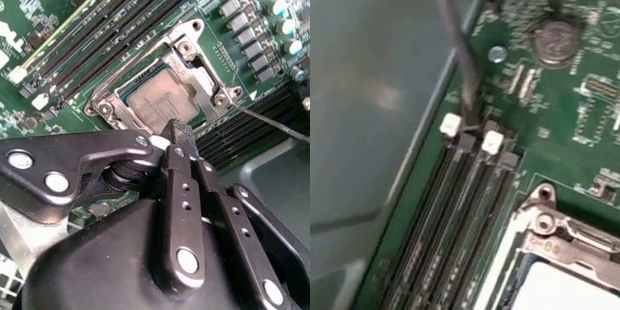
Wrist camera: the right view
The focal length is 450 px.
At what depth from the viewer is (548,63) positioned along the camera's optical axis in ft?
0.66

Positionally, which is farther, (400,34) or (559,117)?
(559,117)

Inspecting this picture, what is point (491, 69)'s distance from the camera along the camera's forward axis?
0.693 feet

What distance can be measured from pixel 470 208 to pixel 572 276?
5.4 centimetres

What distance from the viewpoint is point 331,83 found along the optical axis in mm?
127

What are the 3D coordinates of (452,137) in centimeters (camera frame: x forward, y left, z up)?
(19.8, 0.5, 0.8)

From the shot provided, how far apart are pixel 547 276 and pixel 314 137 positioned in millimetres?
116

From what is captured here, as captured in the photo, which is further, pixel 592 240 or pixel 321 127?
pixel 592 240

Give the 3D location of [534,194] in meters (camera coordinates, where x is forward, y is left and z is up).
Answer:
(0.202, -0.032, -0.018)

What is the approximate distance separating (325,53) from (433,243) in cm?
11.6

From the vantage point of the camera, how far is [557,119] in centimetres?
20.4

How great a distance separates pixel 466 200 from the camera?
20.6 cm

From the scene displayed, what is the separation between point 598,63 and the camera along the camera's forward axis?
0.660 ft

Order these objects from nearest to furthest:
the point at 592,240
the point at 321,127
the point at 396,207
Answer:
1. the point at 321,127
2. the point at 592,240
3. the point at 396,207

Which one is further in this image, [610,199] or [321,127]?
[610,199]

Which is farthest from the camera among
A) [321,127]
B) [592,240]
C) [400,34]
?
[592,240]

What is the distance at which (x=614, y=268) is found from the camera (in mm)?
188

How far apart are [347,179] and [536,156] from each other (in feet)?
0.28

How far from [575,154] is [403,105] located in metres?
0.08

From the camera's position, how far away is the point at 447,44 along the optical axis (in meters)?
0.20

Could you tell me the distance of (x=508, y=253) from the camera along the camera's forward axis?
0.668 ft

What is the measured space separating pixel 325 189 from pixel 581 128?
0.375 ft

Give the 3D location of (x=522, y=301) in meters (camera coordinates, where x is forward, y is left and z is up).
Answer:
(0.194, -0.025, -0.064)
